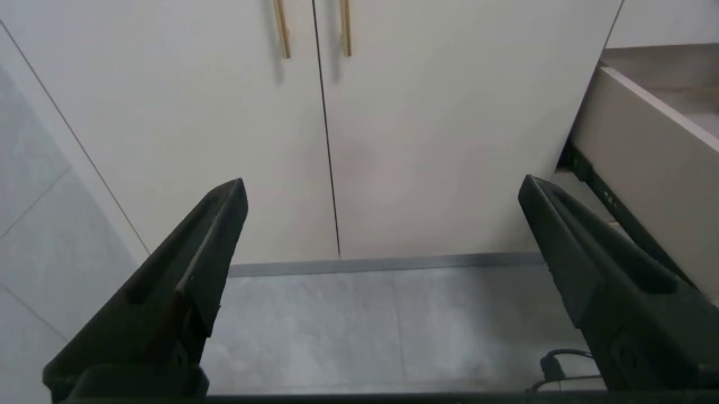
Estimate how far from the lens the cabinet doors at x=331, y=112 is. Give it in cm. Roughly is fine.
It's about 57 cm away.
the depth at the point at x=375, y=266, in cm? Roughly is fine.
It's 88 cm away.
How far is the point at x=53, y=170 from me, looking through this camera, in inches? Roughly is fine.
22 in or so.
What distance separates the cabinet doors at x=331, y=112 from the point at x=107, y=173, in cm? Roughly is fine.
That's roughly 41 cm.
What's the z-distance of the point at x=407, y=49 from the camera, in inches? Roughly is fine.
Its depth is about 20 in.
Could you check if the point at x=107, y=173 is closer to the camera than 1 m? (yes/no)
Yes
